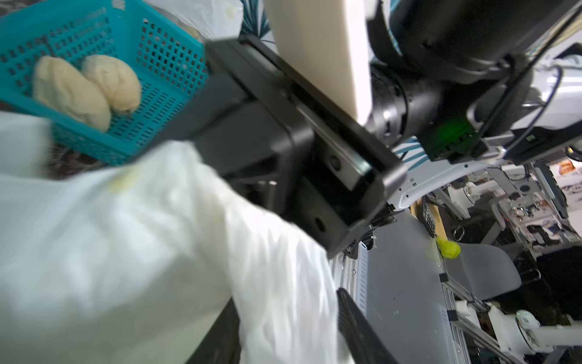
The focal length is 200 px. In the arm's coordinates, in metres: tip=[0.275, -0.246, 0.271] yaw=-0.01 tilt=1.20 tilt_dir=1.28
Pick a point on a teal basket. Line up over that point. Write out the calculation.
Teal basket: at (67, 29)
Going straight down, the gripper lands at: (176, 325)
Offset right in the image ~ -0.237 m
Offset up in the image ~ 0.290 m
Image right, in the arm's axes = (cos(yaw), sin(yaw)) = (cos(-0.01), sin(-0.01)) = (1.000, -0.010)
Image up, in the arm's axes = (-sin(yaw), cos(yaw)) = (0.010, 1.000)
Move = offset right * image right + offset up * image up = -0.237 * (1.000, -0.010) + 0.290 * (0.010, 1.000) = (-0.234, 0.292) m
Goal = tip + move = (0.275, -0.246) + (-0.234, 0.292) = (0.041, 0.046) m
Length of the move = sqrt((-0.234)**2 + 0.292**2) = 0.374 m
Lined up before the move (within 0.02 m)? 0.374 >= 0.02, so no
